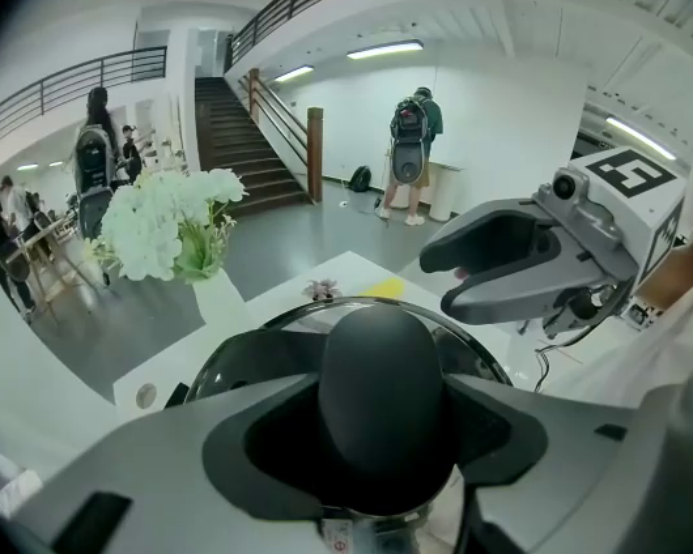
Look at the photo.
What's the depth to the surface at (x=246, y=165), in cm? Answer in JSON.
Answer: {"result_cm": 258.6}
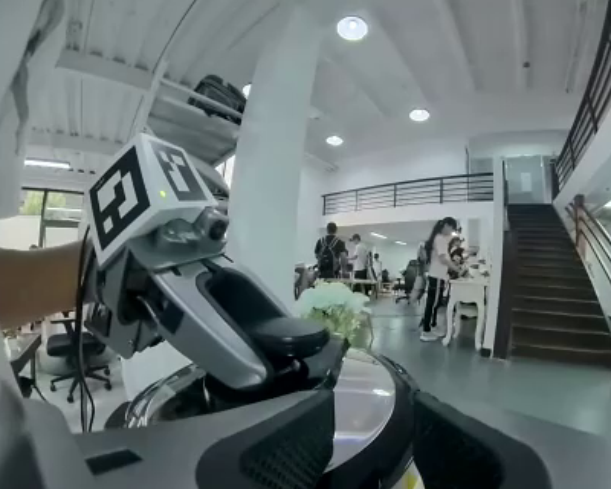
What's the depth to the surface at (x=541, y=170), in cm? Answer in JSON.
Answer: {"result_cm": 436.3}
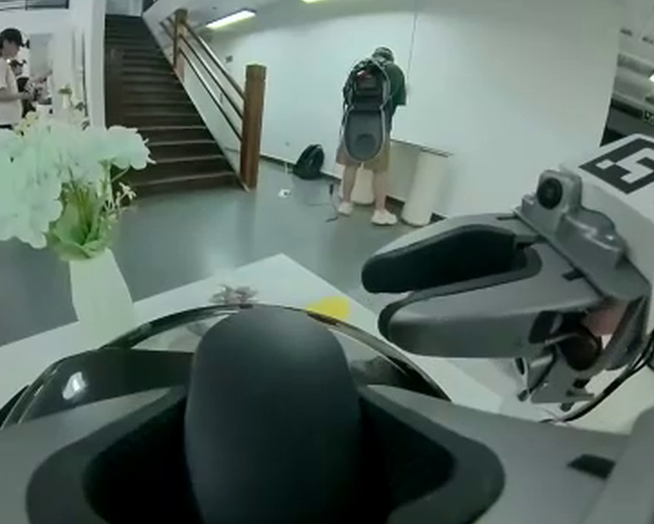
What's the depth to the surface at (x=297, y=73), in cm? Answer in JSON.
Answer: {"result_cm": 342.5}
